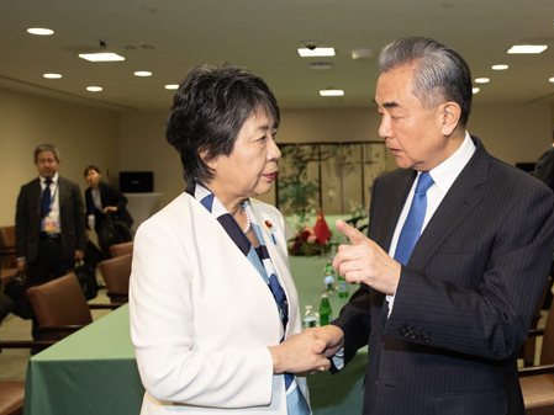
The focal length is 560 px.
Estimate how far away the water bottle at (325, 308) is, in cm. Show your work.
Edge pixels: (322, 292), (326, 324)
True size ≈ 17.5 cm
Size in pixels = √((326 − 322)² + (324 − 292)²) = 32 px
Depth = focal length × true size ÷ size in pixels = 560 × 17.5 ÷ 32 = 306.2 cm
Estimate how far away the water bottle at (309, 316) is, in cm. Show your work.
Edge pixels: (310, 304), (309, 328)
True size ≈ 11.1 cm
Size in pixels = √((310 − 309)² + (328 − 304)²) = 24 px
Depth = focal length × true size ÷ size in pixels = 560 × 11.1 ÷ 24 = 259.0 cm
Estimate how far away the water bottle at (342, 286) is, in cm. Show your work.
Edge pixels: (339, 274), (340, 297)
True size ≈ 14.4 cm
Size in pixels = √((340 − 339)² + (297 − 274)²) = 23 px
Depth = focal length × true size ÷ size in pixels = 560 × 14.4 ÷ 23 = 350.6 cm
